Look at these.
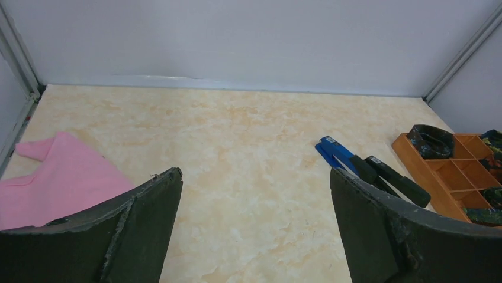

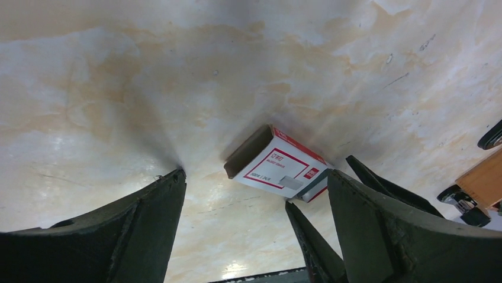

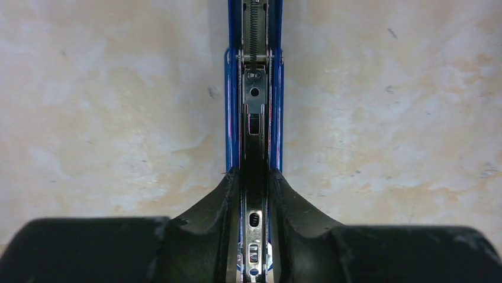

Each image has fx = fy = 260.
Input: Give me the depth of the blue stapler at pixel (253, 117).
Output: 122 mm or so.
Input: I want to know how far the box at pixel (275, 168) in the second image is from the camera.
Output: Maybe 159 mm.
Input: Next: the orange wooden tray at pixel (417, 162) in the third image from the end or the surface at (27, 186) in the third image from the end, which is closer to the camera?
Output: Going with the surface at (27, 186) in the third image from the end.
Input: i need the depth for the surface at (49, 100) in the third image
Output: It's about 145 mm away.
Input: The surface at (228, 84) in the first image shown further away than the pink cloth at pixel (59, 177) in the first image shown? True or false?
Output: true
